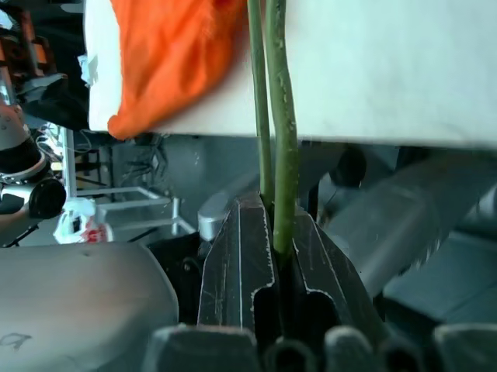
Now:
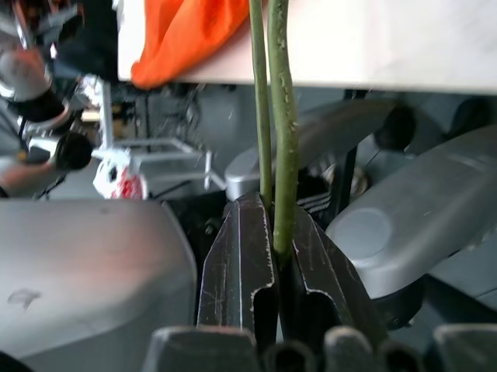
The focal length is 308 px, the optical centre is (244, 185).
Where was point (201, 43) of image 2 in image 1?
[178, 98]
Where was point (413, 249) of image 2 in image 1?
[371, 269]
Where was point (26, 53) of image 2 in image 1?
[8, 108]
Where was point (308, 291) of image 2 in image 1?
on the gripper
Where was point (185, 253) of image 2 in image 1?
[167, 288]
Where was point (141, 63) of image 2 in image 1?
[118, 116]
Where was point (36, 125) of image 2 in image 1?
[10, 174]
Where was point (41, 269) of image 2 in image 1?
[27, 311]
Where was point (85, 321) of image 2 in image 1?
[74, 358]
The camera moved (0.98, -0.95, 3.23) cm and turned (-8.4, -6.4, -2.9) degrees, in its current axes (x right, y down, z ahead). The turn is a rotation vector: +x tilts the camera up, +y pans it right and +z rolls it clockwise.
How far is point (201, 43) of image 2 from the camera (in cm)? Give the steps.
In image 1: (178, 98)
Lens distortion: small
With the camera's turn undone = (178, 98) rotated by (8.4, 6.4, 2.9) degrees = (217, 46)
Disparity in x = 217 − 201 = 16 px
Pixels from centre = 217 − 244 = -27 px
Depth = (focal length × move right − pixels from centre × move ahead) / disparity = (308 × 0.98 − (-27) × 3.23) / 16 = (301.84 − (-87.21)) / 16 = 389.05 / 16 = 24.3 cm
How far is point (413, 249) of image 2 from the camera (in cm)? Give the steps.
In image 1: (371, 269)
Lens distortion: small
With the camera's turn undone = (371, 269) rotated by (8.4, 6.4, 2.9) degrees = (405, 232)
Disparity in y = 232 − 249 = -17 px
Pixels from centre = 232 − 185 = 47 px
Depth = (focal length × move down − pixels from centre × move ahead) / disparity = (308 × (-0.95) − 47 × 3.23) / (-17) = (-292.6 − 151.81) / (-17) = -444.41 / (-17) = 26.1 cm
